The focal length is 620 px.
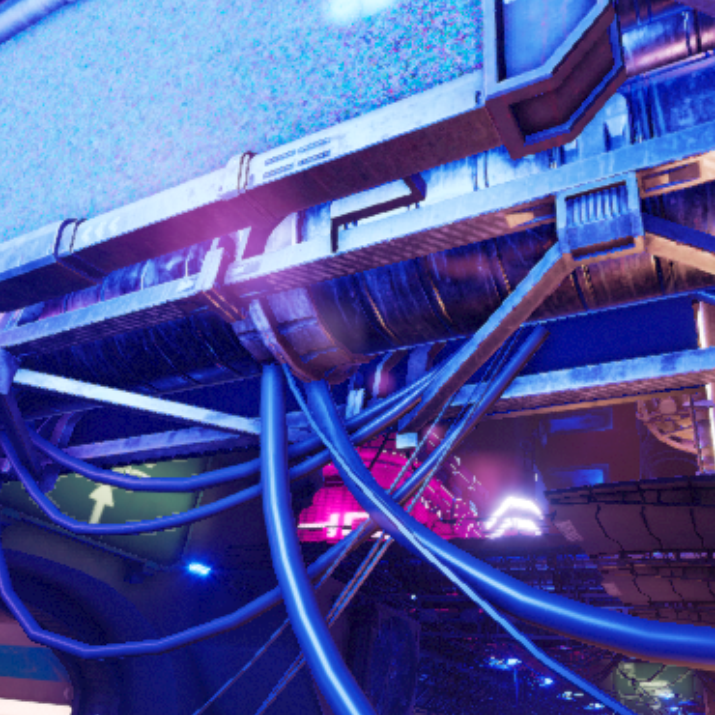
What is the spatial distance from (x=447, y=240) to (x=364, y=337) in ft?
4.45

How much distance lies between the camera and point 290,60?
372cm

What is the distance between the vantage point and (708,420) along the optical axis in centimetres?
2014

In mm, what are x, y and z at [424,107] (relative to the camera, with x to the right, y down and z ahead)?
(306, -1082, 2803)

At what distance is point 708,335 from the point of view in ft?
42.5

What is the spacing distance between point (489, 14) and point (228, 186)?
4.76ft

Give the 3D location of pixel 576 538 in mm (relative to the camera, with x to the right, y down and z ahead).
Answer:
(4861, 4009, 12959)

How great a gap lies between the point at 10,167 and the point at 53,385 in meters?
1.73

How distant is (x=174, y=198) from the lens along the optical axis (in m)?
3.53

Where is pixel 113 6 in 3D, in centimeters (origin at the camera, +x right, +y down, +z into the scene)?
(-185, -266, 522)

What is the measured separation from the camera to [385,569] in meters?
37.4

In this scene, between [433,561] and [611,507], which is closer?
[433,561]

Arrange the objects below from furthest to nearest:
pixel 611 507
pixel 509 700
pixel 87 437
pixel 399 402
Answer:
pixel 509 700 → pixel 611 507 → pixel 87 437 → pixel 399 402

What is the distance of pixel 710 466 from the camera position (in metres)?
20.8

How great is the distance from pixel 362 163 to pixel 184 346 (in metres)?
2.90

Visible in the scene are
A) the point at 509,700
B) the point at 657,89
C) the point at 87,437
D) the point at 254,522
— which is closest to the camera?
the point at 657,89

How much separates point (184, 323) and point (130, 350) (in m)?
0.70

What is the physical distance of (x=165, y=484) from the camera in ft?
19.8

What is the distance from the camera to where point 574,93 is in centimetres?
266

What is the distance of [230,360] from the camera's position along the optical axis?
209 inches

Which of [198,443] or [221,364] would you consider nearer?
[221,364]

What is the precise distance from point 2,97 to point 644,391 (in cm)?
577

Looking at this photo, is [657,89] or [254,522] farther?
[254,522]
